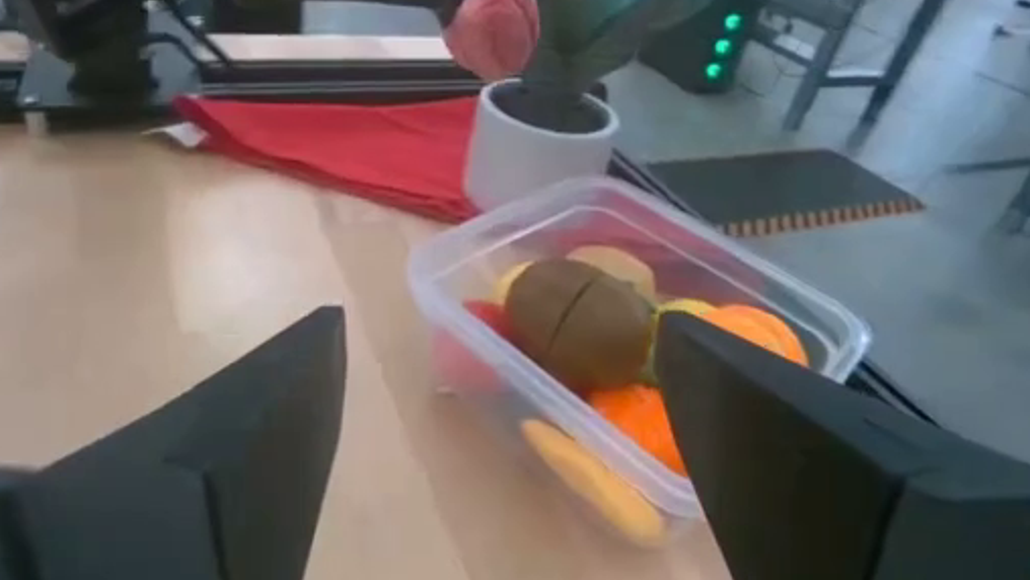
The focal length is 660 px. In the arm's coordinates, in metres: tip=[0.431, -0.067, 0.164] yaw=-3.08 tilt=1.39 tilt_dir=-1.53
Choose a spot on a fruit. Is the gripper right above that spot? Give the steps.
Fruit: pixel (595, 483)
Where the gripper would land: below the picture
Offset right in the picture ~ 0.074 m
Offset up in the picture ~ 0.094 m
Picture right, in the arm's axes = (cos(yaw), sin(yaw)) = (cos(-3.08), sin(-3.08)) = (-0.998, -0.062)
Picture up, in the arm's axes = (-sin(yaw), cos(yaw)) = (0.062, -0.998)
Move = offset right * picture right + offset up * picture up = 0.074 * (-0.998, -0.062) + 0.094 * (0.062, -0.998) = (-0.068, -0.098) m
Target = tip + move = (0.431, -0.067) + (-0.068, -0.098) = (0.363, -0.165) m
Distance to move = sqrt((-0.068)**2 + (-0.098)**2) = 0.119 m
Lined up (within 0.02 m)? 0.119 >= 0.02, so no
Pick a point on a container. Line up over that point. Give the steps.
Container: pixel (586, 211)
Where the gripper would land: below the picture
Offset right in the picture ~ 0.093 m
Offset up in the picture ~ 0.259 m
Picture right, in the arm's axes = (cos(yaw), sin(yaw)) = (cos(-3.08), sin(-3.08)) = (-0.998, -0.062)
Picture up, in the arm's axes = (-sin(yaw), cos(yaw)) = (0.062, -0.998)
Move = offset right * picture right + offset up * picture up = 0.093 * (-0.998, -0.062) + 0.259 * (0.062, -0.998) = (-0.077, -0.264) m
Target = tip + move = (0.431, -0.067) + (-0.077, -0.264) = (0.354, -0.331) m
Distance to move = sqrt((-0.077)**2 + (-0.264)**2) = 0.275 m
Lined up to begin with (within 0.02 m)? 0.275 >= 0.02, so no
